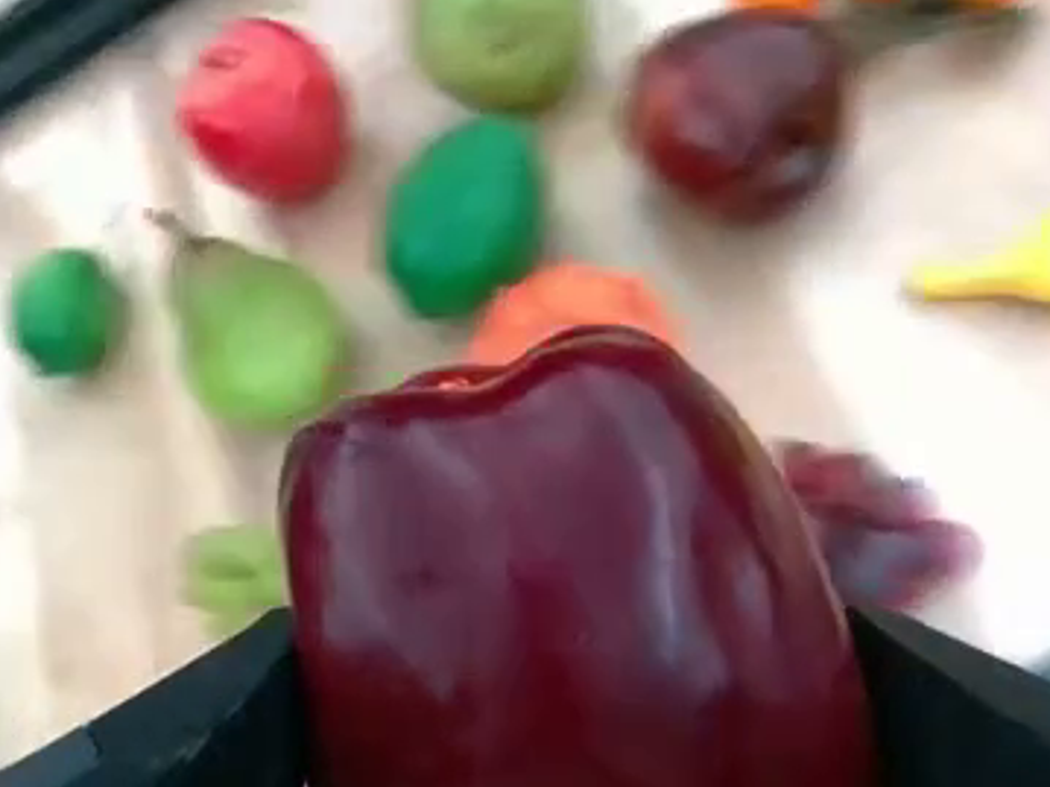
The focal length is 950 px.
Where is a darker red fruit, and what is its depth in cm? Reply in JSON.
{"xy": [592, 770], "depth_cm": 8.1}
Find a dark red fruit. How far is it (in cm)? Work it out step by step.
Position in the image: (735, 95)
Edge pixels: (627, 115), (843, 115)
Span in the image = 843 - 627 = 216 px
True span ≈ 7.8 cm
Depth = focal length · true span / span in the image = 950 · 7.8 / 216 = 34.3 cm
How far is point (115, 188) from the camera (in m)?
0.539
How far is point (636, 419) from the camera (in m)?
0.086
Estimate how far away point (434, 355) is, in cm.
41.9
